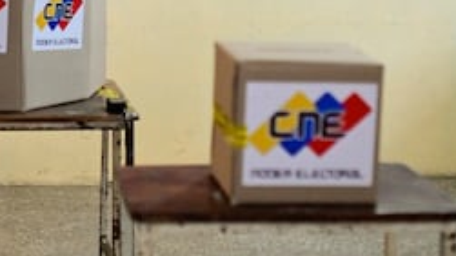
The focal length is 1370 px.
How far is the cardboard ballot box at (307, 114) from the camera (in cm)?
224.4
